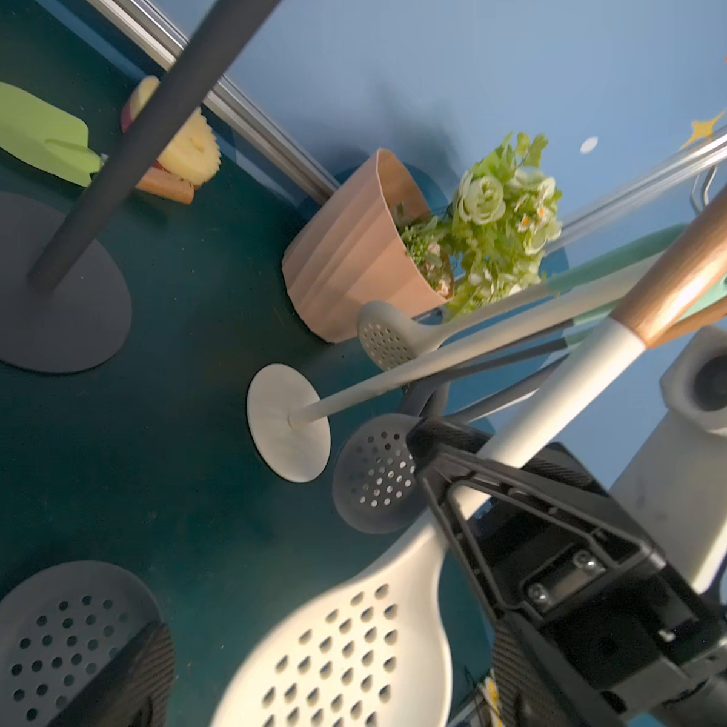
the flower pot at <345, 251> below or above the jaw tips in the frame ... above
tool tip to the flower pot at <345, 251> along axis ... 44.5 cm
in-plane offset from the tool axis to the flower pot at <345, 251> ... 1.4 cm right, 1.0 cm up
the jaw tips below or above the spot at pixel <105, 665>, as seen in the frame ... above
